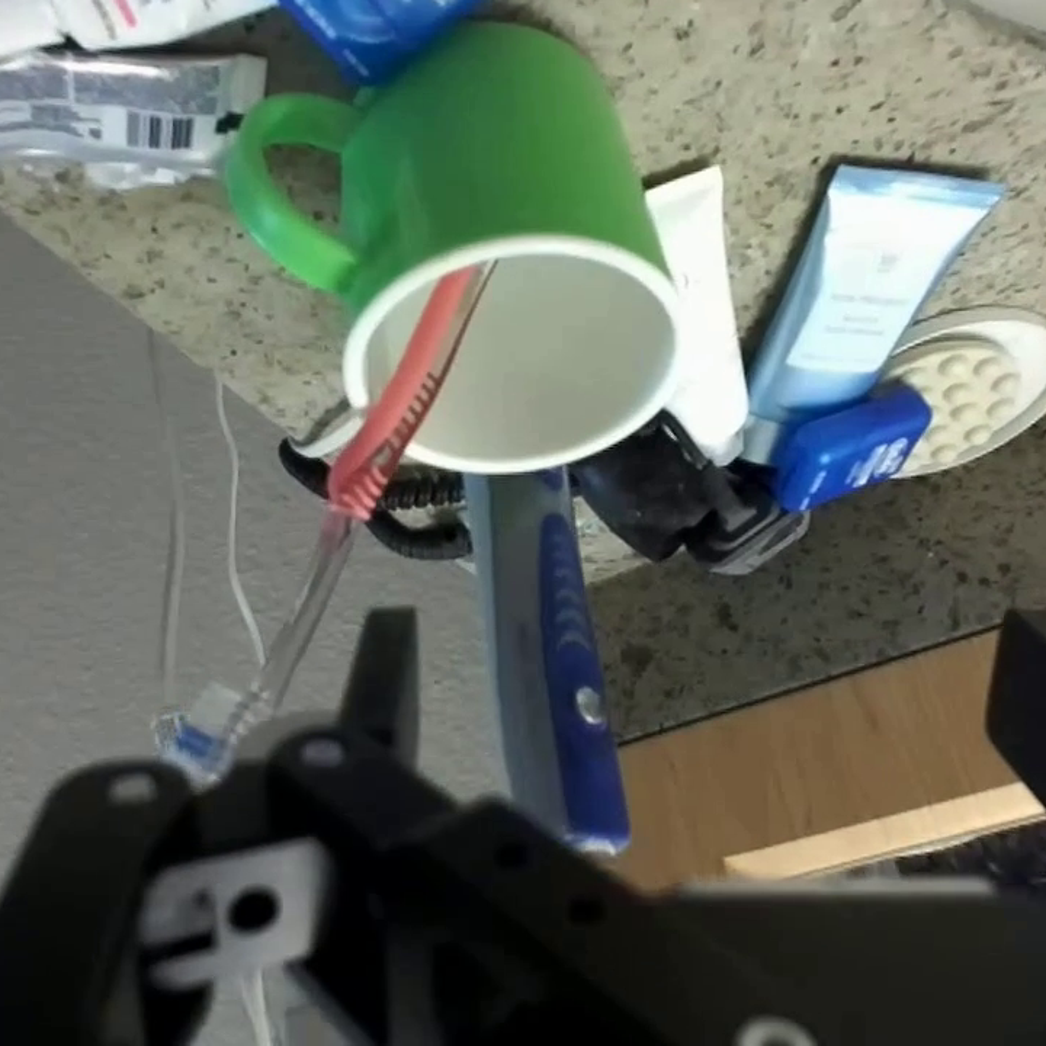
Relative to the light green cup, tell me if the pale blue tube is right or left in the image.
right
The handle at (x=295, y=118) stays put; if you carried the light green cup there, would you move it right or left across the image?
left
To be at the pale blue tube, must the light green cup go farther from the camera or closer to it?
farther
